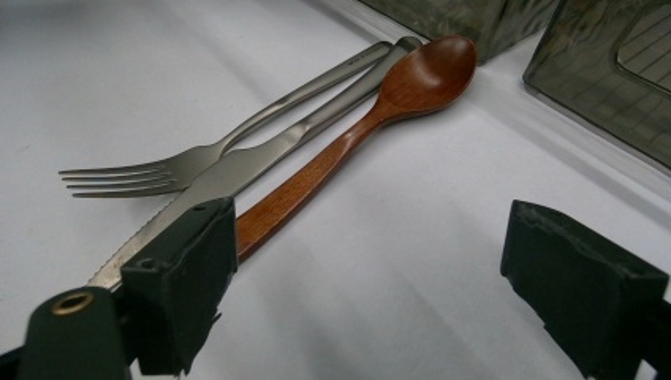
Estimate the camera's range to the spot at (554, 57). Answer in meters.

0.174 m.

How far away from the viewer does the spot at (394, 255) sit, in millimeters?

136 mm.

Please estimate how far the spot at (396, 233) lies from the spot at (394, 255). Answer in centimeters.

1.0 cm.

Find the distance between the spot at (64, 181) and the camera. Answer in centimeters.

16.4 cm.

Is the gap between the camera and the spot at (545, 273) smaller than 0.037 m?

No.

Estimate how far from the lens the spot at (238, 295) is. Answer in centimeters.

12.8 cm.

